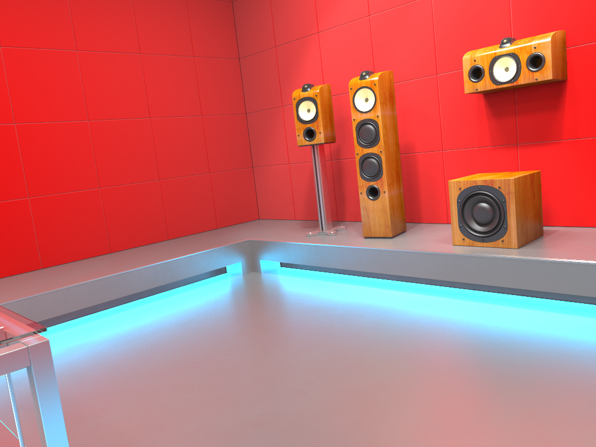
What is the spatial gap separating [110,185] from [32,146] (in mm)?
604

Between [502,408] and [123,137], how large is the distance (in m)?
3.33

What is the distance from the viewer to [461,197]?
2766mm

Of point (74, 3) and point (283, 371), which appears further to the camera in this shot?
point (74, 3)

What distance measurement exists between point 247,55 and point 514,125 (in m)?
2.53

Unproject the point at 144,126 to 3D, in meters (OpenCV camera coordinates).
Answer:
(-1.22, -0.78, 4.11)

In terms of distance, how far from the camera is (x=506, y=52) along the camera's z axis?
2838 mm

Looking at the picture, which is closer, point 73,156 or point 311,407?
point 311,407

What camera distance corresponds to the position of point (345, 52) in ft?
12.8

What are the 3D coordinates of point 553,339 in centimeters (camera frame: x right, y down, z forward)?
(103, 47, 208)

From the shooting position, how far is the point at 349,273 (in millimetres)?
3469

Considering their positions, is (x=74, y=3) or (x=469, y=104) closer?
(x=469, y=104)

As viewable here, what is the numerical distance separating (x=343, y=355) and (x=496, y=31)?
2.18 meters

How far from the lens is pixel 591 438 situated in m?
1.41

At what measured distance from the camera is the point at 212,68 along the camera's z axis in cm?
455

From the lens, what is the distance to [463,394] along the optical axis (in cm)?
173

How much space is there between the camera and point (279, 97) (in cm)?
448

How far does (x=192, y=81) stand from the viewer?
4.41 m

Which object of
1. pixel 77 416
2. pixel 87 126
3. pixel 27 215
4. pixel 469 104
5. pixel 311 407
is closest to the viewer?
pixel 311 407

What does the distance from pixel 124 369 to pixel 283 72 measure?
293cm

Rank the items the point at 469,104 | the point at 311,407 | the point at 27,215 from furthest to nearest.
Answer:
the point at 27,215, the point at 469,104, the point at 311,407

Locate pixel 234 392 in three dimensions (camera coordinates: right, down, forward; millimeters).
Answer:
(-239, 633, 1932)

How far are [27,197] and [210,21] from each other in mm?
2171
